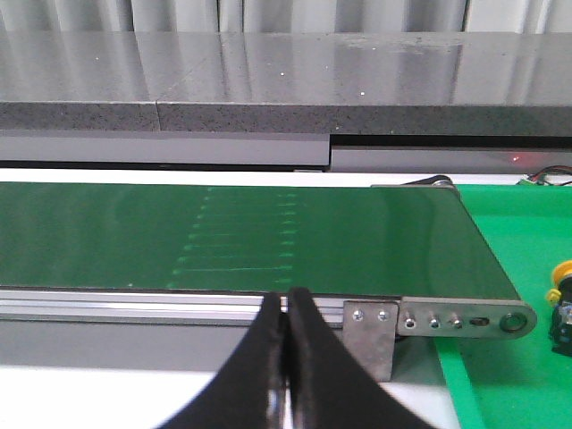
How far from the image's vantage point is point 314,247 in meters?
0.322

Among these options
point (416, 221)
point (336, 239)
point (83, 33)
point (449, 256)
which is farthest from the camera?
point (83, 33)

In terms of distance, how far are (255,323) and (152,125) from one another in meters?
0.523

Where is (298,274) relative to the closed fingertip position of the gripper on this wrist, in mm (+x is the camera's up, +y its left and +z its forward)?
(-15, -7, 178)

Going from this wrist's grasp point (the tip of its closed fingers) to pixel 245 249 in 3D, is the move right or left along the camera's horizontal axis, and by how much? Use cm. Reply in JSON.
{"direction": "left", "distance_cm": 3.1}

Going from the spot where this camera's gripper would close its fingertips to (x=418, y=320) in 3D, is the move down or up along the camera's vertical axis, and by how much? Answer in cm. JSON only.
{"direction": "down", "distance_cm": 4.0}

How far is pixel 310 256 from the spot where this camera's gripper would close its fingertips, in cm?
19.8

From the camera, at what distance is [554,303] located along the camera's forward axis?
13.33 inches

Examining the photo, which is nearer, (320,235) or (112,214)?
(320,235)

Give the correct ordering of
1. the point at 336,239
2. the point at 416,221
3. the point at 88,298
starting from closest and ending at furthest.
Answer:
1. the point at 88,298
2. the point at 336,239
3. the point at 416,221

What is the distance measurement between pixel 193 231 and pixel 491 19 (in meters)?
1.028

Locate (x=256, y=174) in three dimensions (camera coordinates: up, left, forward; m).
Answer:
(0.040, 0.036, 0.598)

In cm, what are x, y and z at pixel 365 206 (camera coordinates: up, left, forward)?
(-0.2, -7.0, 37.3)

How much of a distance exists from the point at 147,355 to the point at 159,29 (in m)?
0.979

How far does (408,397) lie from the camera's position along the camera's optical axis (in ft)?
0.965

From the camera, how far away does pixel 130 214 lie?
366 mm

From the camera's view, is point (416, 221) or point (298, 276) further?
point (416, 221)

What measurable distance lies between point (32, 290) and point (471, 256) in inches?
11.60

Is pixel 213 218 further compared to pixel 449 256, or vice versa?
pixel 213 218

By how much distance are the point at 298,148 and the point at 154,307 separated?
352 millimetres

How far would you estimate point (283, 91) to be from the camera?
1.991 feet

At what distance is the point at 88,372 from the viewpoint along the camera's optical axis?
1.031 ft

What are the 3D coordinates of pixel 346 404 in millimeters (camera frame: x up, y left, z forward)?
(-30, -9, 66)

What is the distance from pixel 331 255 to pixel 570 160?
0.439m

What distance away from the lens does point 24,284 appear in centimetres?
28.9

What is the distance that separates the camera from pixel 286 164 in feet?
1.989

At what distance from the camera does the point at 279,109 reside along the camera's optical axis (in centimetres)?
55.5
